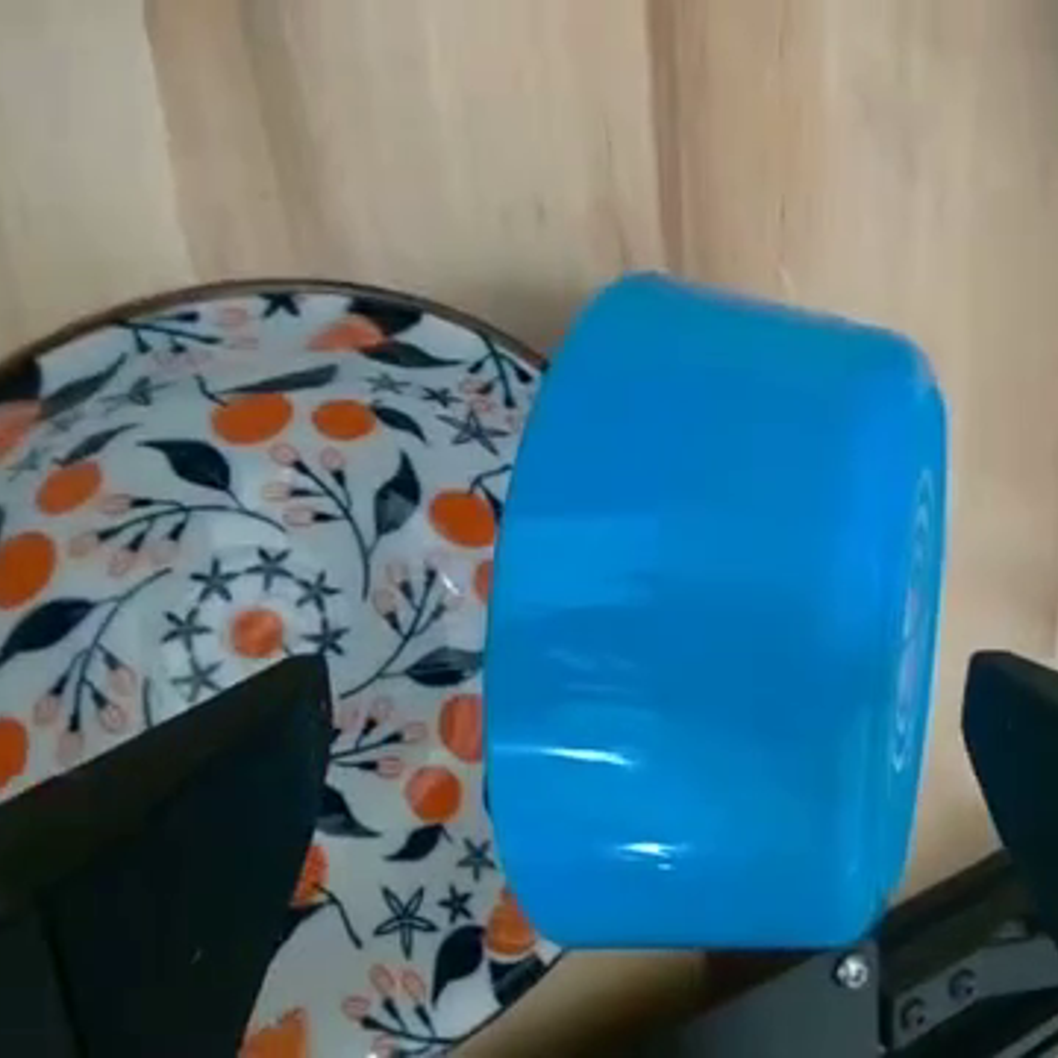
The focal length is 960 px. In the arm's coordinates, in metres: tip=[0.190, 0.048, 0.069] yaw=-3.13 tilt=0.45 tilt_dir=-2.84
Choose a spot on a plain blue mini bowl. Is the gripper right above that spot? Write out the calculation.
Plain blue mini bowl: pixel (712, 636)
Where the gripper would land: (640, 690)
Offset right in the picture ≈ 0.008 m
Offset up in the picture ≈ 0.006 m
Picture right, in the arm's axes = (cos(yaw), sin(yaw)) = (cos(-3.13), sin(-3.13)) = (-1.000, -0.012)
Picture up, in the arm's axes = (-sin(yaw), cos(yaw)) = (0.012, -1.000)
Move = offset right × picture right + offset up × picture up = 0.008 × (-1.000, -0.012) + 0.006 × (0.012, -1.000) = (-0.008, -0.006) m
Target = tip + move = (0.190, 0.048) + (-0.008, -0.006) = (0.182, 0.042) m
Distance to move = √((-0.008)² + (-0.006)²) = 0.010 m
Lined up (within 0.02 m)? 0.010 < 0.02, so yes
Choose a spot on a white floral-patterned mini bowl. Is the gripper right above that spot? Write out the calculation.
White floral-patterned mini bowl: pixel (189, 504)
Where the gripper would land: (640, 690)
Offset right in the picture ≈ -0.045 m
Offset up in the picture ≈ 0.015 m
Picture right, in the arm's axes = (cos(yaw), sin(yaw)) = (cos(-3.13), sin(-3.13)) = (-1.000, -0.012)
Picture up, in the arm's axes = (-sin(yaw), cos(yaw)) = (0.012, -1.000)
Move = offset right × picture right + offset up × picture up = -0.045 × (-1.000, -0.012) + 0.015 × (0.012, -1.000) = (0.045, -0.014) m
Target = tip + move = (0.190, 0.048) + (0.045, -0.014) = (0.235, 0.034) m
Distance to move = √(0.045² + (-0.014)²) = 0.047 m
Lined up (within 0.02 m)? 0.047 ≥ 0.02, so no
